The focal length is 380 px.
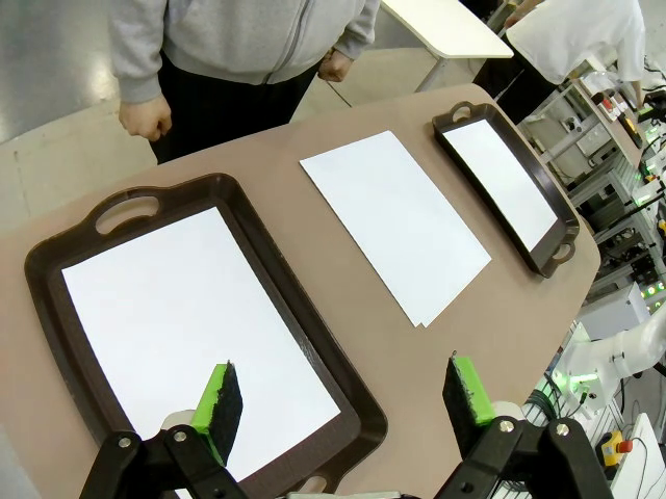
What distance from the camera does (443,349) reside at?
513 mm

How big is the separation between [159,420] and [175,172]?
31.1 centimetres

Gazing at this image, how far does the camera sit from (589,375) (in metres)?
0.718

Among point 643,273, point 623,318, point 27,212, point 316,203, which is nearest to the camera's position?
point 316,203

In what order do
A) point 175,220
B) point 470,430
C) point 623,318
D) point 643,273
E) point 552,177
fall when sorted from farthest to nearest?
point 643,273 > point 623,318 > point 552,177 > point 175,220 > point 470,430

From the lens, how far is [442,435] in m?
0.454

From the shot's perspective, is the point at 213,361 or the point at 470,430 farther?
the point at 213,361

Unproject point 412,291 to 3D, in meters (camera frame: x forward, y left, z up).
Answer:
(0.533, -0.118, -0.058)

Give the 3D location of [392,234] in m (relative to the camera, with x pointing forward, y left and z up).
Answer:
(0.562, -0.093, 0.026)

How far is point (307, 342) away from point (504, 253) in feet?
1.394

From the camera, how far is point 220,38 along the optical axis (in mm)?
481

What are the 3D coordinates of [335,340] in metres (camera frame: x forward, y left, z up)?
(0.424, -0.005, -0.102)

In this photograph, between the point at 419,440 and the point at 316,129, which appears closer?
the point at 419,440

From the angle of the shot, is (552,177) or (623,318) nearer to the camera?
(552,177)

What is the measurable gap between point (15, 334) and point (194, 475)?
0.396 metres

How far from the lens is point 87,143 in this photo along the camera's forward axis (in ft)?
4.375

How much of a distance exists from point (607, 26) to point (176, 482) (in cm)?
176.5

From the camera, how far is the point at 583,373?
733 mm

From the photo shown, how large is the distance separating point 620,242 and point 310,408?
2469mm

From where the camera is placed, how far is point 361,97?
212.5cm

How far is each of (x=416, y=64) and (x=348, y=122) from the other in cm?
235.9

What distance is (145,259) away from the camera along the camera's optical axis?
1.307 ft

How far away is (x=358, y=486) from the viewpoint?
15.17 inches
